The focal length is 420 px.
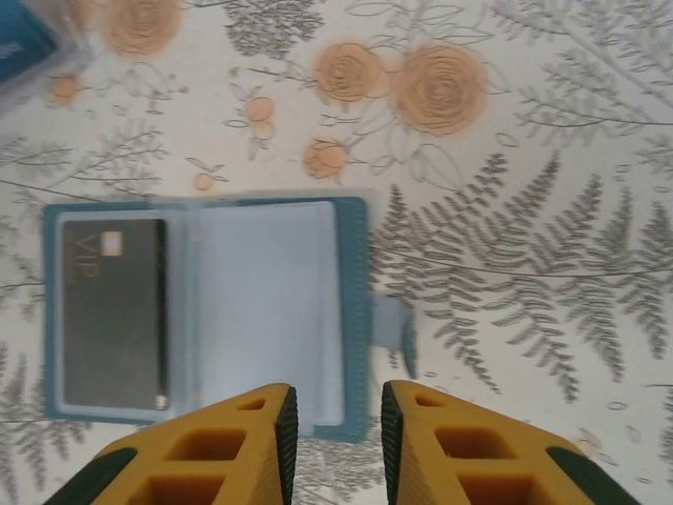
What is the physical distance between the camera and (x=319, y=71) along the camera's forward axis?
0.609 ft

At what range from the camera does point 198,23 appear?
19.5cm

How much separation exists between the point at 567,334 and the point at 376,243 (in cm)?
8.6

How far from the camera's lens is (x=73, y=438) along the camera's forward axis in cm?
20.2

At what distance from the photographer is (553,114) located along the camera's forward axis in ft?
0.558

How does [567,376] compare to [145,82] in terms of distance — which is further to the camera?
[145,82]

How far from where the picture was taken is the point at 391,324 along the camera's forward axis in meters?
0.177

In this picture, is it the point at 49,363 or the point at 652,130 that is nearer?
the point at 652,130

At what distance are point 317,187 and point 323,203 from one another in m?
0.012

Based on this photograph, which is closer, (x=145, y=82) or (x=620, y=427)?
(x=620, y=427)

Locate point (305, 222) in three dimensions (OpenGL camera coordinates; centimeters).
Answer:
(-1.4, 1.2, -17.7)

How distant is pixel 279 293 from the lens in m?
0.179

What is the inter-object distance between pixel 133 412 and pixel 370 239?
13.7 centimetres

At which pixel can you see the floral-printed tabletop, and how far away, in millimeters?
(505, 263), 172 millimeters

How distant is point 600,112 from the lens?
6.58 inches

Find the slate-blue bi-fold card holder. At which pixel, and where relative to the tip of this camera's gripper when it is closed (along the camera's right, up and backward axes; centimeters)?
(355,305), offset (0.7, 1.1, -8.2)

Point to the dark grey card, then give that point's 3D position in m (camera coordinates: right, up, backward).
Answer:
[114,310], at (-0.103, -0.027, -0.190)

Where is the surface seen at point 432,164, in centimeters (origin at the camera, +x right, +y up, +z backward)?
(4.1, 3.7, -17.7)

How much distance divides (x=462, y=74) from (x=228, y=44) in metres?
0.107

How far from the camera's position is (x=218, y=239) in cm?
18.4
